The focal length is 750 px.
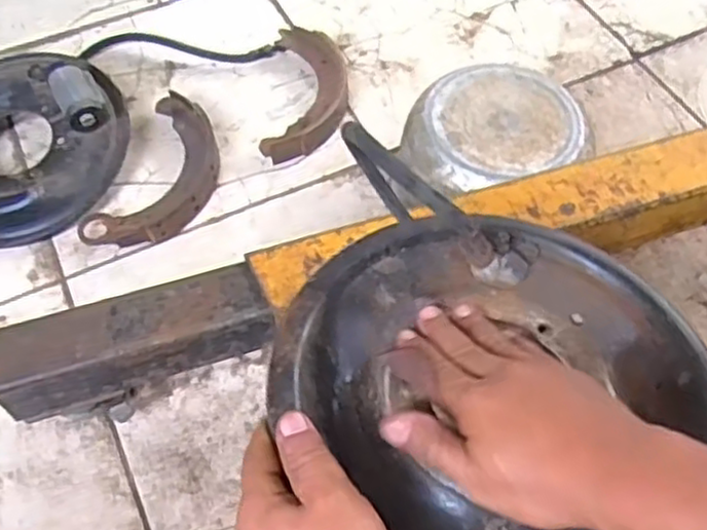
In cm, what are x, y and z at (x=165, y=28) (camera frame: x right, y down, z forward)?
(-26.3, -33.2, 104.9)

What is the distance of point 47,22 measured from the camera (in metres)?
1.054

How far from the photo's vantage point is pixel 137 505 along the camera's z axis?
70.7 cm

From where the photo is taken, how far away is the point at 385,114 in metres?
0.969

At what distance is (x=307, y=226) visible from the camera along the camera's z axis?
2.969 feet

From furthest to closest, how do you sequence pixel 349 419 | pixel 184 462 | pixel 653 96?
pixel 653 96 > pixel 184 462 > pixel 349 419

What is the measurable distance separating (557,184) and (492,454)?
1.294 feet

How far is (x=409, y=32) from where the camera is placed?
104.3cm

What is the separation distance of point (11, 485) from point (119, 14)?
0.663m

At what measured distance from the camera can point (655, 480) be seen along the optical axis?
1.052 ft

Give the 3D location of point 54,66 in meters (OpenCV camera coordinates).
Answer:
(-0.358, -0.238, 0.898)

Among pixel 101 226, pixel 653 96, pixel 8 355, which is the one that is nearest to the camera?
pixel 8 355

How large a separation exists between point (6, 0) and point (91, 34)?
143 millimetres

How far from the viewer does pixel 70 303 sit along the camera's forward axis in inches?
32.54

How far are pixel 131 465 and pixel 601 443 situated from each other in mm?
521

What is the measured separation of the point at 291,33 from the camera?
39.72 inches

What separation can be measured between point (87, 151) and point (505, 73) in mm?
489

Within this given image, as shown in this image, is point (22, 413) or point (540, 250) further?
point (22, 413)

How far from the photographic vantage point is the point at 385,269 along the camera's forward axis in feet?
1.625

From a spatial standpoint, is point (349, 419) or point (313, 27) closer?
point (349, 419)

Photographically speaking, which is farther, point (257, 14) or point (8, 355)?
point (257, 14)

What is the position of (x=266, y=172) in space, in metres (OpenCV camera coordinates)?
(-0.106, -0.113, 0.913)

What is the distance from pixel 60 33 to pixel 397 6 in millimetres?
475
